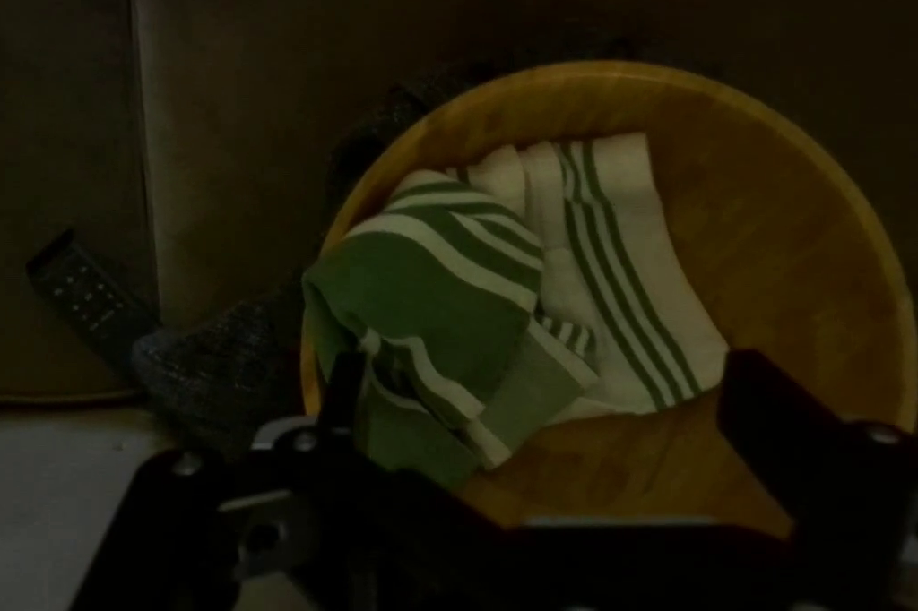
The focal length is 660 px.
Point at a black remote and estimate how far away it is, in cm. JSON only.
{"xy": [104, 312], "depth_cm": 49.0}
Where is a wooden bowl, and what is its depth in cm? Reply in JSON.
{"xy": [785, 253], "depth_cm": 34.3}
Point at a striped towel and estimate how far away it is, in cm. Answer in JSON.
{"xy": [423, 287], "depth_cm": 31.1}
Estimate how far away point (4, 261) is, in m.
0.49
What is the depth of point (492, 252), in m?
0.33
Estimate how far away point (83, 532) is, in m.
0.45
